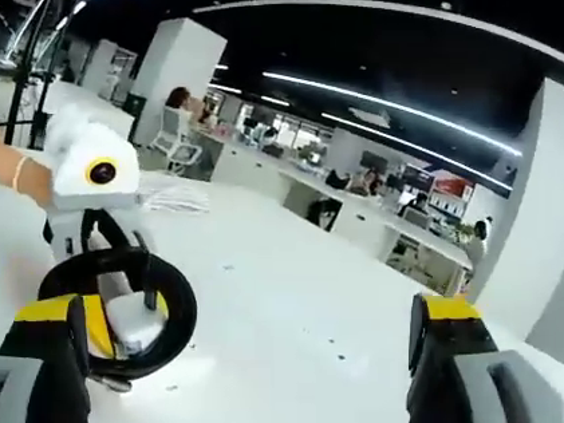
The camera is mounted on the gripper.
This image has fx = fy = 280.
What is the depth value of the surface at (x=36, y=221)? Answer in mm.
Around 290 mm
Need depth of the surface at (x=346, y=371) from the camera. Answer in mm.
Around 308 mm
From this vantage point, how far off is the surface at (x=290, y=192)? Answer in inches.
Around 117 in
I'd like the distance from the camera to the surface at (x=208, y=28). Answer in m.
Around 4.05 m
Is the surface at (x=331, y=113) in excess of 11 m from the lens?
No
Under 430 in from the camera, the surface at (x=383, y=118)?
Yes
